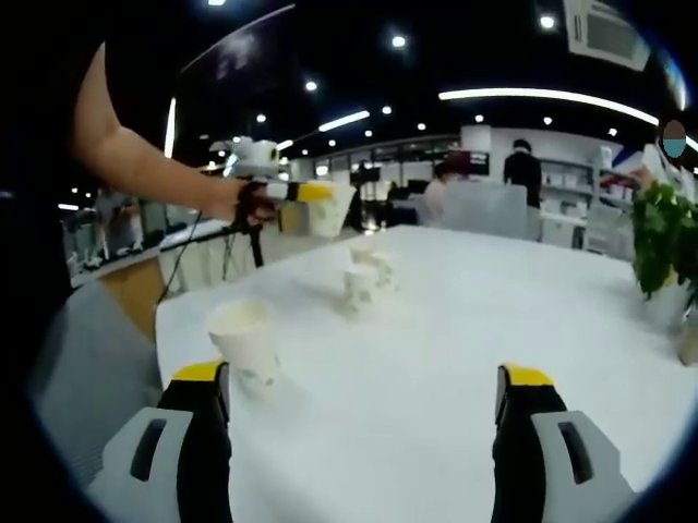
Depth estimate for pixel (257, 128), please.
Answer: 13.1 ft
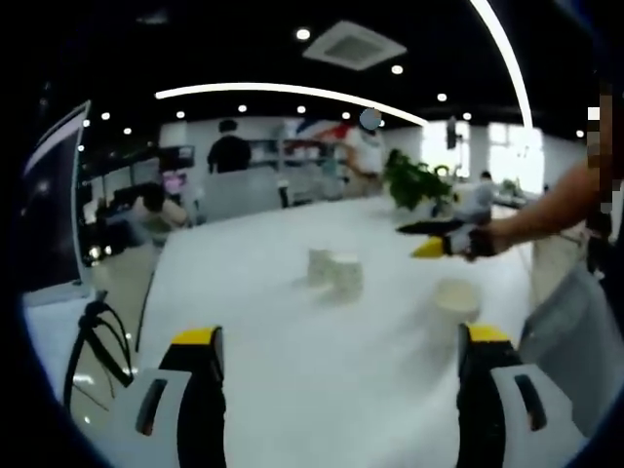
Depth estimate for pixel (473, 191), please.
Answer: 0.9 ft
